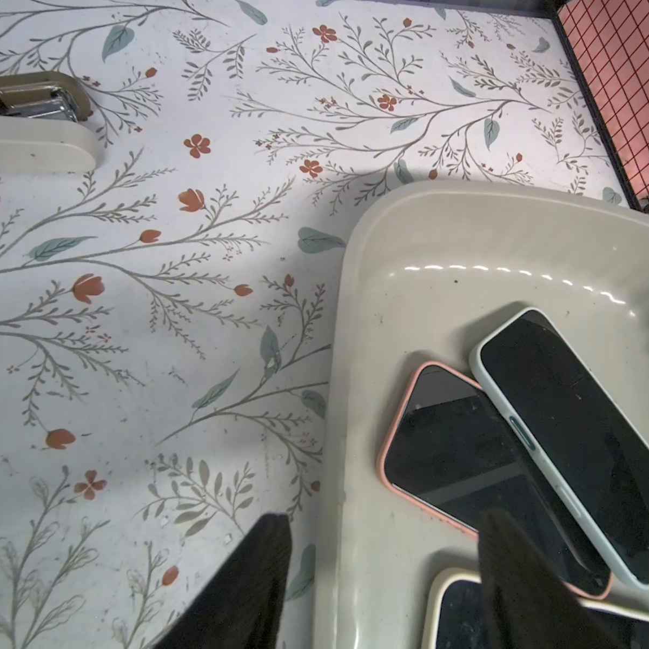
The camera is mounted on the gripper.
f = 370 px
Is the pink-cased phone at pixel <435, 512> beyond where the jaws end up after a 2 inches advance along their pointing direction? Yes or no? Yes.
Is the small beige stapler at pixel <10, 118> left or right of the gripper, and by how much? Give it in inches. Roughly 7.7 inches left for the small beige stapler at pixel <10, 118>.
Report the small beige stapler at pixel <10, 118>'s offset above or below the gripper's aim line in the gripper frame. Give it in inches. The up/down move of the end effector in its own frame that lines it up with the small beige stapler at pixel <10, 118> is 3.6 inches up.
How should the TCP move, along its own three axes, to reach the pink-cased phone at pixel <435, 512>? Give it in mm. In the tool frame, the offset from the fingertips to the pink-cased phone at pixel <435, 512> is 30 millimeters right, 83 millimeters down and 68 millimeters forward.
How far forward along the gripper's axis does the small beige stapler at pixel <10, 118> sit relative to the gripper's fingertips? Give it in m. Approx. 0.156 meters.
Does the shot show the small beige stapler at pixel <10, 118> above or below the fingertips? In the shot, the small beige stapler at pixel <10, 118> is above the fingertips.
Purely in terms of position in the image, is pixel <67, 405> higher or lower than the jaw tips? Pixel <67, 405> is higher in the image.
